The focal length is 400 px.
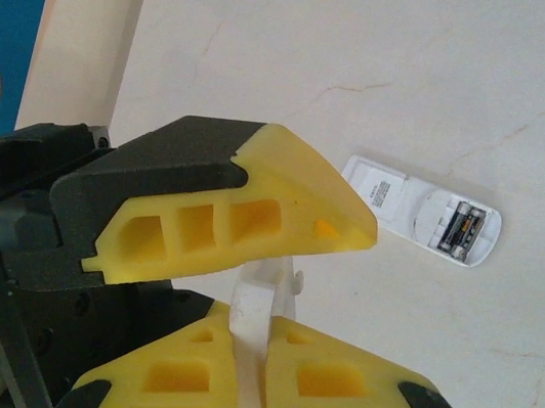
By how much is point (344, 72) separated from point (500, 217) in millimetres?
211

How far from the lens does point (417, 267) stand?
0.376 meters

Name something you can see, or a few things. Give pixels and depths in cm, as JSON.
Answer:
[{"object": "white remote control", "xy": [404, 202], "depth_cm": 37.1}]

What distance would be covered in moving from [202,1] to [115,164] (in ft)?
1.893

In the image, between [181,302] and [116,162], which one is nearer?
[116,162]

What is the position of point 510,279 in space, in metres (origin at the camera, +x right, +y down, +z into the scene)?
(0.191, 0.061, 0.334)

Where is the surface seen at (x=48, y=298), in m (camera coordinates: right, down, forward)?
(-0.055, 0.023, 0.097)

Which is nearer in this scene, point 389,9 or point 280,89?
point 389,9

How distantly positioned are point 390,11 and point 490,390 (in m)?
0.358

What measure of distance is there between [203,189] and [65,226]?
3.0cm

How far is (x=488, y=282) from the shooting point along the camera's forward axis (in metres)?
0.343

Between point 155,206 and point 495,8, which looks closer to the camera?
point 155,206

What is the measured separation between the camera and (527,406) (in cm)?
32.2

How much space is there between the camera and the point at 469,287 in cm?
35.0

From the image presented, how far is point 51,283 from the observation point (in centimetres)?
8.5

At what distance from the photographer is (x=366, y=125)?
41.6 cm

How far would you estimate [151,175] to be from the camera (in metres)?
0.078

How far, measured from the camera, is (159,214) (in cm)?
8.1
